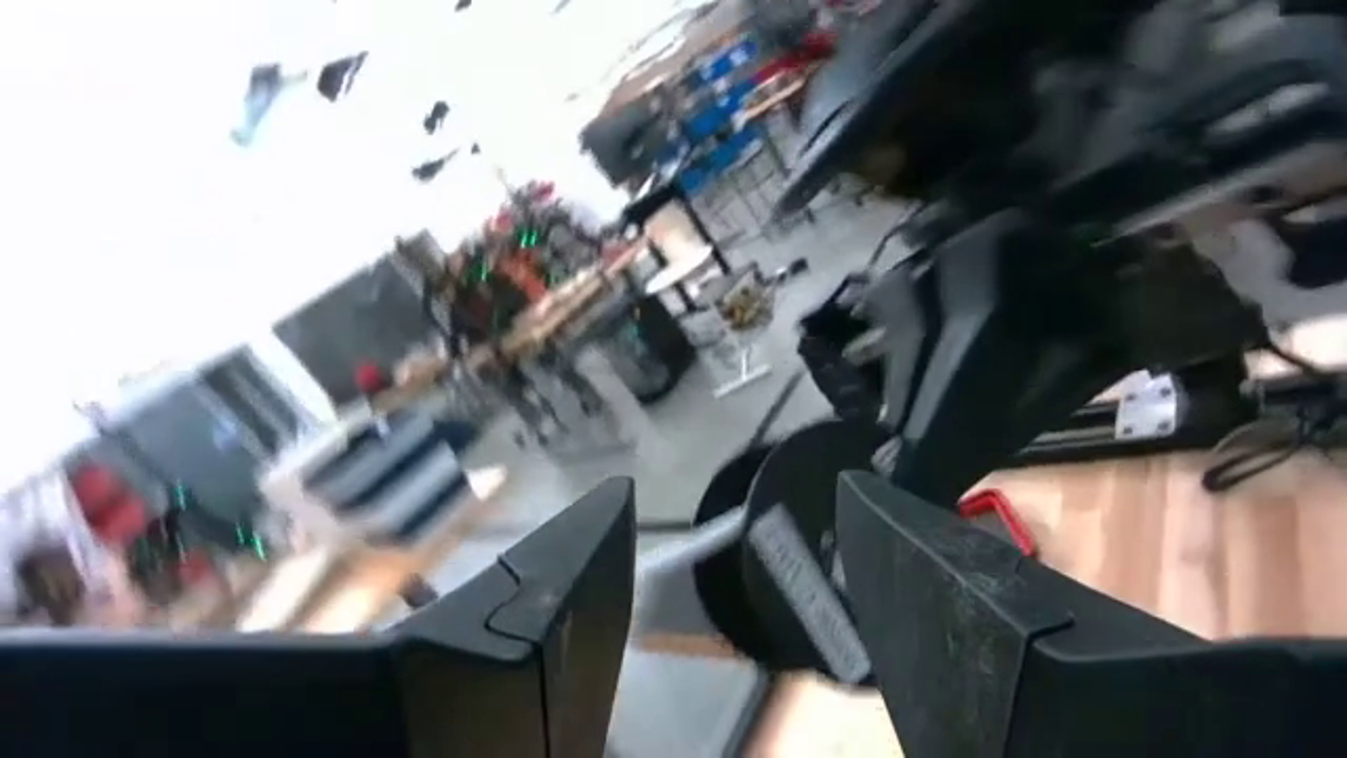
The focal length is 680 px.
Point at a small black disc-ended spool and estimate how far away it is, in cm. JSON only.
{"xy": [796, 599], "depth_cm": 15.7}
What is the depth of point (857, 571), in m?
0.099
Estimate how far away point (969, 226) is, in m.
0.197
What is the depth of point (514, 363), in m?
4.354
